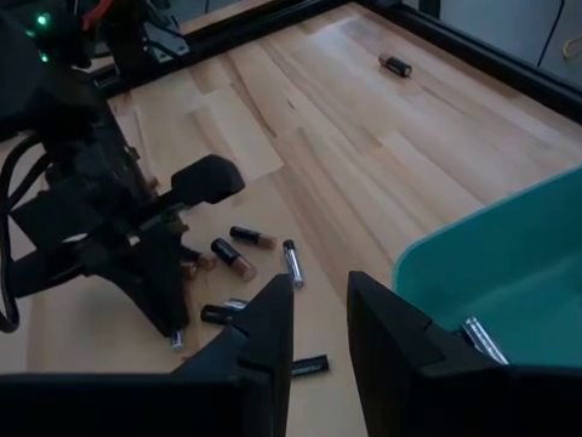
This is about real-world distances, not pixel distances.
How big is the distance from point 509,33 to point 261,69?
6.527ft

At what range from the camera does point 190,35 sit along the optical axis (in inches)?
25.12

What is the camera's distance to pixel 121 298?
1.095 feet

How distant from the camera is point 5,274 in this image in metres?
0.276

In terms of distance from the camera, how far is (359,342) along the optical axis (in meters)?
0.089

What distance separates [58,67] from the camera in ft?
0.774

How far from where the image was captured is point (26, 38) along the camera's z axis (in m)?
0.201

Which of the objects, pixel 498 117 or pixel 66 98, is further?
pixel 498 117

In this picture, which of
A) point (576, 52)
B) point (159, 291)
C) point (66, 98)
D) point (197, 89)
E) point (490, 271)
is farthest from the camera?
point (576, 52)

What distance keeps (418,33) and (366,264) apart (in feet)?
1.219

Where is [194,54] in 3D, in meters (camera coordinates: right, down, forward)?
(-0.148, -0.252, 0.600)

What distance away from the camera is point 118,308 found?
0.327 meters

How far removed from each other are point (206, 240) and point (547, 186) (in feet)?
0.857

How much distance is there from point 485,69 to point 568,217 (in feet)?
0.845

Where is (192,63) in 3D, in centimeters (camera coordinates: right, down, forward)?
(-15.4, -24.0, 60.7)

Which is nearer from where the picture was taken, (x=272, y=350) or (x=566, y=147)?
(x=272, y=350)

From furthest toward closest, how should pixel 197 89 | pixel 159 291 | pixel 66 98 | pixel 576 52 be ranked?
1. pixel 576 52
2. pixel 197 89
3. pixel 159 291
4. pixel 66 98

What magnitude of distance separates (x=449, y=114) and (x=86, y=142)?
0.343 meters

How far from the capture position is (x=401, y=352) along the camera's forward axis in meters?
0.065

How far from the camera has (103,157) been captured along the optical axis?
0.842 feet

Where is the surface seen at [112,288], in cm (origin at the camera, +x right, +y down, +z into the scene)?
(-15.9, 6.2, 34.3)

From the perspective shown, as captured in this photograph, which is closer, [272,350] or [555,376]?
[555,376]

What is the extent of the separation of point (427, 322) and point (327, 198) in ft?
0.967
